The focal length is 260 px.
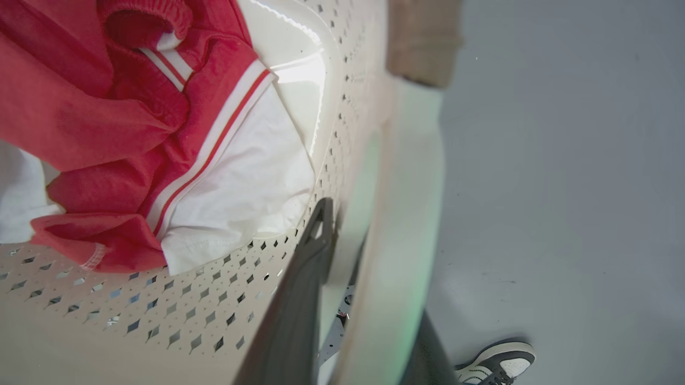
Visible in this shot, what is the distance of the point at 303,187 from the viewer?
226 mm

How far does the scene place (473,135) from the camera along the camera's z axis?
0.440 meters

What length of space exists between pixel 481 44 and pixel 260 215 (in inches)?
15.94

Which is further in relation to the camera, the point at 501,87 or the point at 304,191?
the point at 501,87

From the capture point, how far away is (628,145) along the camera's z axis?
0.418 metres

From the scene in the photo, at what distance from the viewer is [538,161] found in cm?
44.4

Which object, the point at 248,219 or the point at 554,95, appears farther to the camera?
the point at 554,95

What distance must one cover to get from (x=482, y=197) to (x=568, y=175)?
15.2 cm

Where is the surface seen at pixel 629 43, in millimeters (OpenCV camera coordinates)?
(437, -223, 367)

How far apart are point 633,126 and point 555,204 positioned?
0.171 metres

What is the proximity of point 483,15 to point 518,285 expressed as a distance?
1.516ft

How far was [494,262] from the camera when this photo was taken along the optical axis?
0.478m

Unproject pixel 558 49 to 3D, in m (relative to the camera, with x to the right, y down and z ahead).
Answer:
(0.332, -0.214, 0.384)

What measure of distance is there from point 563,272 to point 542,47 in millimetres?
393

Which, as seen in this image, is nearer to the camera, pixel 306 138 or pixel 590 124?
pixel 306 138

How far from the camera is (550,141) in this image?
431 mm

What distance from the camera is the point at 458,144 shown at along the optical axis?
44.3cm

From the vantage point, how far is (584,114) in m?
0.411

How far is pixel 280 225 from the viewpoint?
8.94 inches

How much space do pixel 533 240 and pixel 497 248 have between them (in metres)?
0.069

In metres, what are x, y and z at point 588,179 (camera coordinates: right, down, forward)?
(0.434, -0.019, 0.444)
